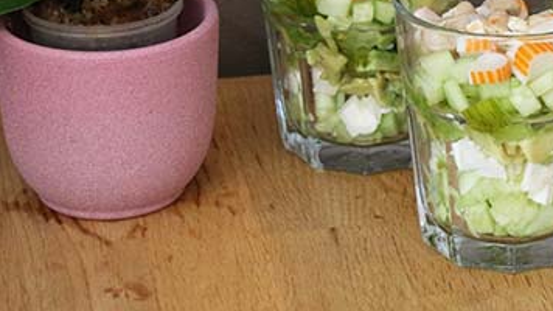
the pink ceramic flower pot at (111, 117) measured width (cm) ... 8.5
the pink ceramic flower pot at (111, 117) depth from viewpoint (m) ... 0.926
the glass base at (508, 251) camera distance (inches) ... 36.1
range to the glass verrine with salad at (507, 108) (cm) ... 89.5
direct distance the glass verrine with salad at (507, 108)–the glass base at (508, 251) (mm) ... 61
